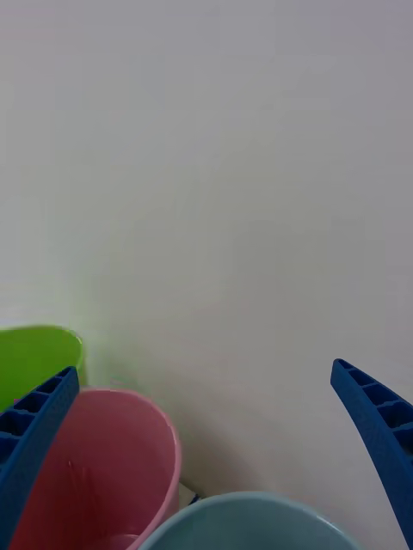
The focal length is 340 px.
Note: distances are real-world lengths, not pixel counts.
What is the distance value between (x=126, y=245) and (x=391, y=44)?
30.6cm

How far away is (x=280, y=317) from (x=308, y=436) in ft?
0.419

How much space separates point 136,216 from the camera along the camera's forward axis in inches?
15.15

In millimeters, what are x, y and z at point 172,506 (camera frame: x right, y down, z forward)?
(-22, 165, 241)

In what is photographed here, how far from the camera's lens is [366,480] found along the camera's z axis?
30.9cm

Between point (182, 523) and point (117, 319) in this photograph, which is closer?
point (182, 523)

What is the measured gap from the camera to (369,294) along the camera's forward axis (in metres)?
0.265

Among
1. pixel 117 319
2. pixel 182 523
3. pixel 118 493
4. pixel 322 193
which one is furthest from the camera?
pixel 117 319

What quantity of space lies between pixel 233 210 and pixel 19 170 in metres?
0.357

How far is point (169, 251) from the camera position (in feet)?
1.208

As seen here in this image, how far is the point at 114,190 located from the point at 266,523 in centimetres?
34.9

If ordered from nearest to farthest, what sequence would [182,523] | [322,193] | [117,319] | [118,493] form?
[182,523], [322,193], [118,493], [117,319]

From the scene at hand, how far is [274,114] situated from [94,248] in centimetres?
28.2

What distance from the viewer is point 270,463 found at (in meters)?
0.376

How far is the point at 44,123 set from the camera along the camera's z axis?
42.8cm

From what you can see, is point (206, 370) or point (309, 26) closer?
point (309, 26)

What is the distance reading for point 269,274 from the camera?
0.307 m

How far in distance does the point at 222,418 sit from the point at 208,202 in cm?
24.9

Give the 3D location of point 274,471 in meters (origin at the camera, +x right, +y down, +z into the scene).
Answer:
(0.080, 0.218, 0.377)

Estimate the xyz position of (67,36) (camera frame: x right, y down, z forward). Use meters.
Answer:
(-0.148, -0.263, 0.364)

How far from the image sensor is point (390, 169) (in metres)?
0.236

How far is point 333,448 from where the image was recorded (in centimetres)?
31.9

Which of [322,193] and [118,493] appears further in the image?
[118,493]
